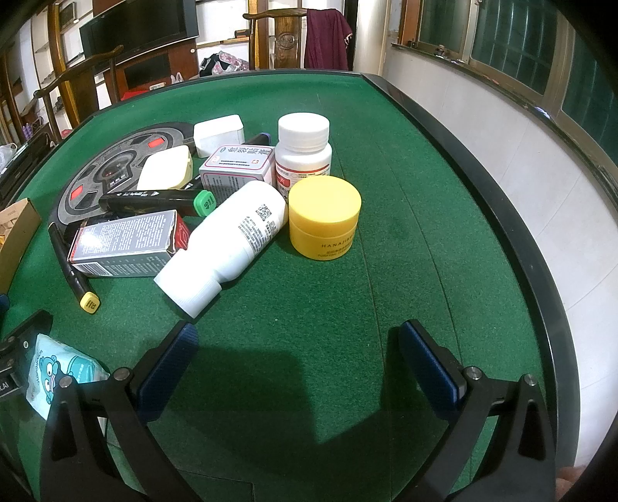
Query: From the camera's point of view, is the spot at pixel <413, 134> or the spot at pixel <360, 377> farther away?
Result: the spot at pixel <413, 134>
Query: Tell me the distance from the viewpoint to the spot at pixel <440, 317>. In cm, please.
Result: 11.7 cm
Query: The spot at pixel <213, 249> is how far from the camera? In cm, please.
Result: 11.0 cm
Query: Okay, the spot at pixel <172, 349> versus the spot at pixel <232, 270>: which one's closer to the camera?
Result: the spot at pixel <172, 349>
